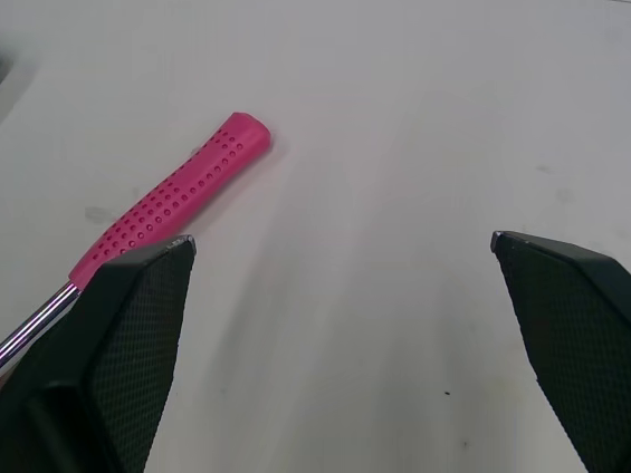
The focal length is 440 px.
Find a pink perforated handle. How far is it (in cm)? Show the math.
Location: (240, 141)
Edge pixels: (154, 189), (186, 223)
Size in pixels = sqrt((186 - 154)^2 + (223 - 189)^2) = 47 px
Real size: about 1.9 cm
Distance from the camera = focal length * real size / size in pixels = 440 * 1.9 / 47 = 17.8 cm
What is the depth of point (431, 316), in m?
0.15
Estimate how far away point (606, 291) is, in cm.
6.6
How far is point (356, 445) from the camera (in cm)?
13.8
